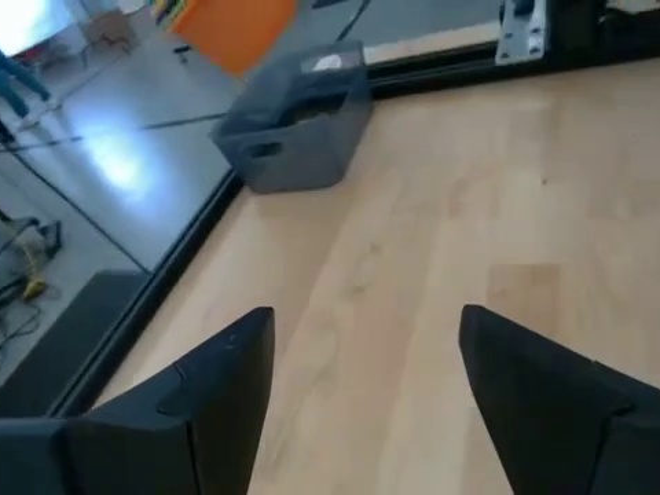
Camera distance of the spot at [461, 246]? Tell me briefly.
Roughly 353 millimetres.
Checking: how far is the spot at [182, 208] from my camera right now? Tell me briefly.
Around 2347 millimetres.
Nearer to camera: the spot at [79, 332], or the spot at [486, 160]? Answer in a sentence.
It looks like the spot at [486, 160] is nearer.
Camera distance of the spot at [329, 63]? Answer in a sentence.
It's 567 millimetres away.
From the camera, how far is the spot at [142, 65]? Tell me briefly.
About 4781 millimetres.
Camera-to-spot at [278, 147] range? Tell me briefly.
Somewhere near 457 millimetres.
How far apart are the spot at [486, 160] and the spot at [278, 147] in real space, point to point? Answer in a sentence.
My estimate is 204 millimetres.
